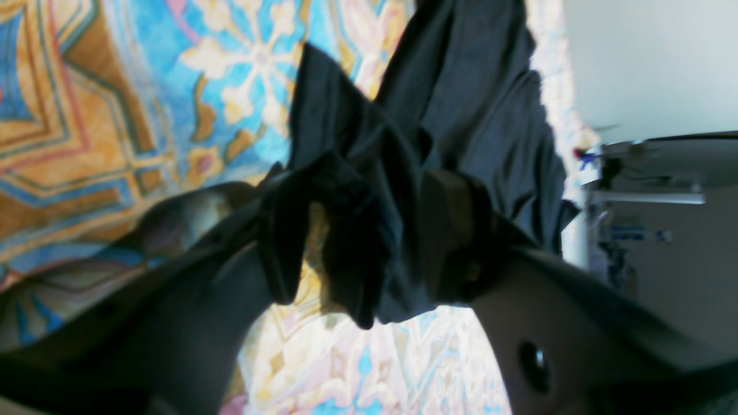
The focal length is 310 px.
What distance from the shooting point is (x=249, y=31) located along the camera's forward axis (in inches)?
4.90

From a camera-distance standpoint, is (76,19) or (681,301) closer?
(76,19)

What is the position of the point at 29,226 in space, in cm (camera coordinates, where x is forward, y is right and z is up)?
(7.8, -8.8, -0.4)

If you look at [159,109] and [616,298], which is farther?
[159,109]

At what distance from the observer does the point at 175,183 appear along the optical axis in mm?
104

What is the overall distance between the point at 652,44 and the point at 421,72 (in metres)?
0.796

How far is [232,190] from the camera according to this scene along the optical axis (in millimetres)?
118

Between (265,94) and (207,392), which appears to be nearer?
(207,392)

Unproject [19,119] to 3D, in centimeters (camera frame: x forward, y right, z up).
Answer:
(7.7, -9.0, 2.3)

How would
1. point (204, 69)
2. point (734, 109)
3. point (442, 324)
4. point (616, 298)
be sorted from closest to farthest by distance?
point (616, 298), point (204, 69), point (442, 324), point (734, 109)

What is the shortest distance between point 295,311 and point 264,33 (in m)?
0.119

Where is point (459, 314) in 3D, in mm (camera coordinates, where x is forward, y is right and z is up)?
(281, 76, -94)

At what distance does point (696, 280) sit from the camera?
1.629 metres

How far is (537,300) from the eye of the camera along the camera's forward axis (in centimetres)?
6.9

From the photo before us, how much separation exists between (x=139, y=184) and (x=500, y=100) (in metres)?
0.343

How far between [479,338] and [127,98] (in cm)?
33.1

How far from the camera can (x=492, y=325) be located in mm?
86

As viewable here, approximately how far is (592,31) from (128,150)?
2.999ft

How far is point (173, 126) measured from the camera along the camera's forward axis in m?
0.103

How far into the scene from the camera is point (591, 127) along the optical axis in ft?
3.150

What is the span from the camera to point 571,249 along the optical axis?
2.896ft

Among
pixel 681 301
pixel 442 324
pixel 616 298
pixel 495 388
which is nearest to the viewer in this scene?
pixel 616 298
